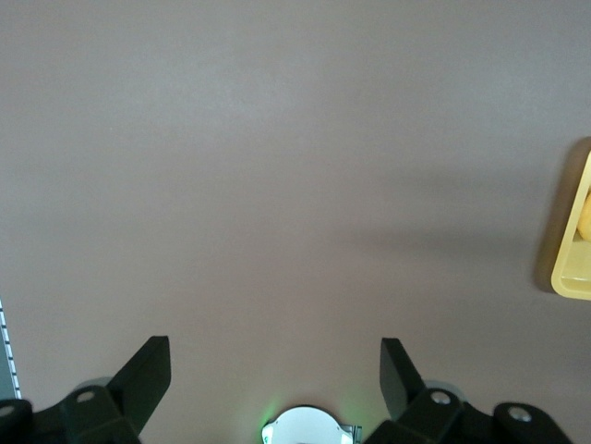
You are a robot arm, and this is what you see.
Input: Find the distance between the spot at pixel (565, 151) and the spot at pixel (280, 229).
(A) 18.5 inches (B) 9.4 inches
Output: A
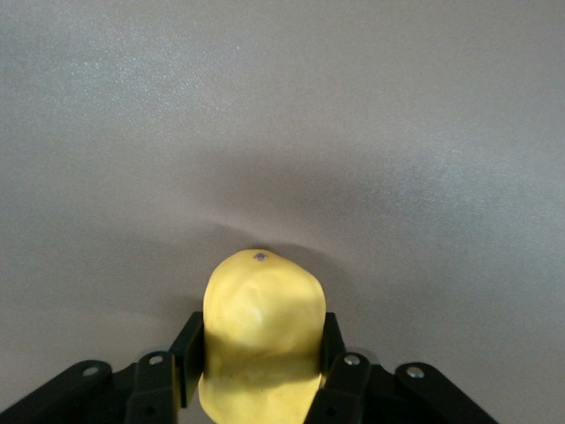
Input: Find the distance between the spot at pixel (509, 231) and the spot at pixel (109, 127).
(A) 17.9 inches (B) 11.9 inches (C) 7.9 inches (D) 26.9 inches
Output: C
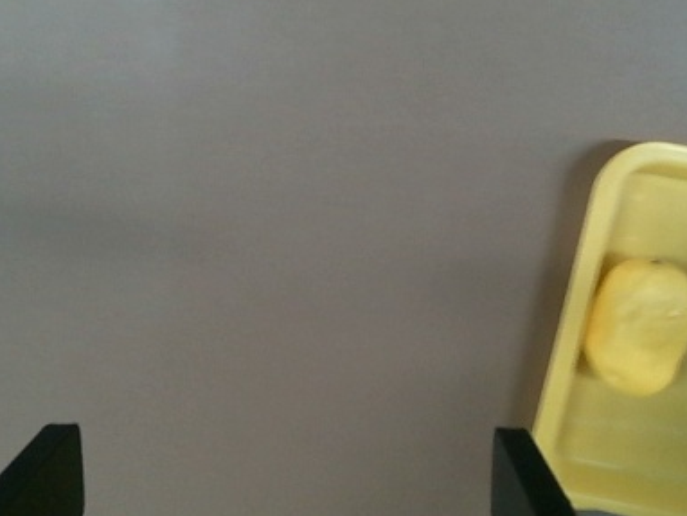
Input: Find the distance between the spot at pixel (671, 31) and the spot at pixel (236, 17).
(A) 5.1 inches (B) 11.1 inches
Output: B
